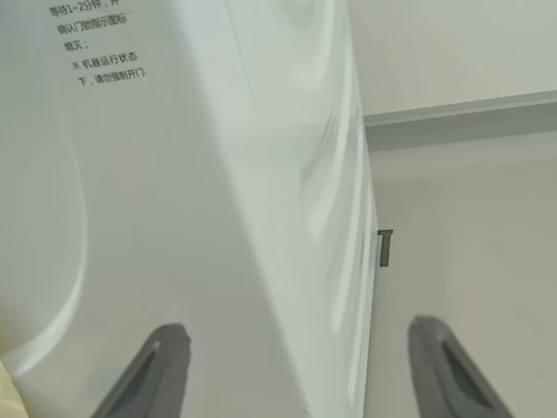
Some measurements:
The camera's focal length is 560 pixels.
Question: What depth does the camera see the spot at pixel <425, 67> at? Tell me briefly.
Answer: Estimated at 32.0 inches.

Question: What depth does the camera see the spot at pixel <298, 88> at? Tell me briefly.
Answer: Estimated at 14.8 inches.

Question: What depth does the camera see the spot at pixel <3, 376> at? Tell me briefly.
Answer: Estimated at 14.6 inches.

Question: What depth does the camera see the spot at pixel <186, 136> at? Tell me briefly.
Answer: Estimated at 9.5 inches.

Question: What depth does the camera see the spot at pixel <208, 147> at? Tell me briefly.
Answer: Estimated at 9.6 inches.

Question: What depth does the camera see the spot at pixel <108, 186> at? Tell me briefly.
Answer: Estimated at 10.4 inches.

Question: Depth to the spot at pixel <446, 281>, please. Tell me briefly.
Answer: 27.3 inches from the camera.

